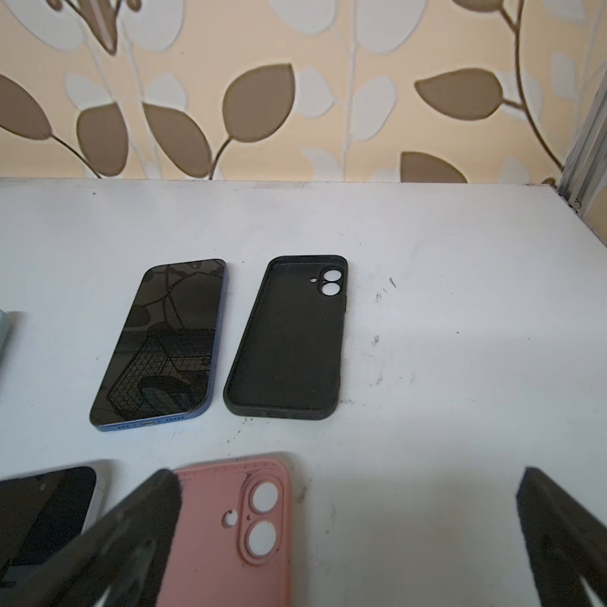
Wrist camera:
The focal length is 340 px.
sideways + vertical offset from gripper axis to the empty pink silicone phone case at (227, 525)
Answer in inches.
left 2.3 in, down 3.3 in
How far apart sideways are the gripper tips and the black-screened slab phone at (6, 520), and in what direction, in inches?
left 6.6 in
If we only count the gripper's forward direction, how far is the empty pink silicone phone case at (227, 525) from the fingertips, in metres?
0.042 m
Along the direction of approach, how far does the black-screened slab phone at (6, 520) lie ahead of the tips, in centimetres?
4.4 cm
